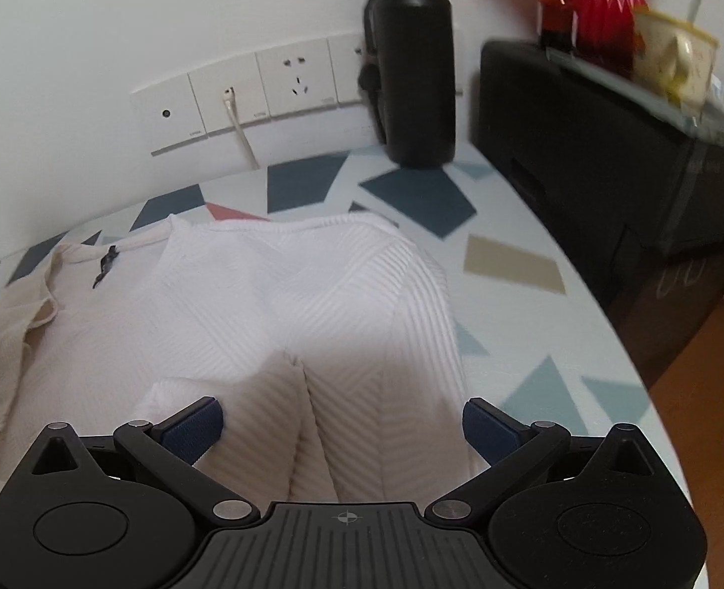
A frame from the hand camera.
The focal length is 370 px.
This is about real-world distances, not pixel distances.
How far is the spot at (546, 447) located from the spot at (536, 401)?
15.7 cm
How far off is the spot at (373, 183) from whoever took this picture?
40.8 cm
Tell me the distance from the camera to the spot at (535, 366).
23.2 cm
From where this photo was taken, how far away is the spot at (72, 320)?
30.5 cm
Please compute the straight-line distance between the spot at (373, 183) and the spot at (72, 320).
36.1 cm
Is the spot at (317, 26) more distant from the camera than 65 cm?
No
